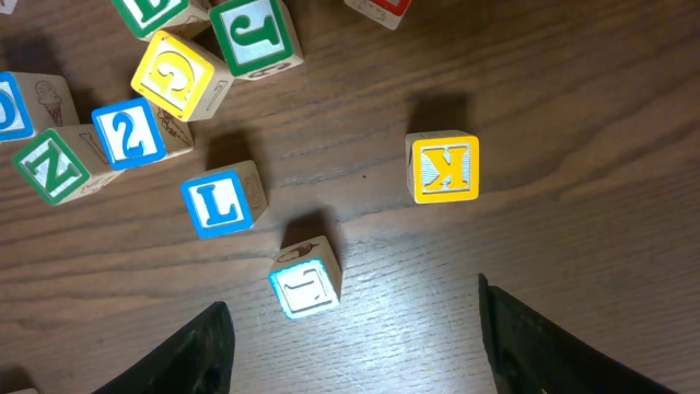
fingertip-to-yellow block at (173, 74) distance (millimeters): 134
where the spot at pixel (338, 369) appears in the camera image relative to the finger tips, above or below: below
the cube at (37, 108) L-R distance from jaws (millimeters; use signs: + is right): -151
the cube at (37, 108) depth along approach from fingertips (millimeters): 100
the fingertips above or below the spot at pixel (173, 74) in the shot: below
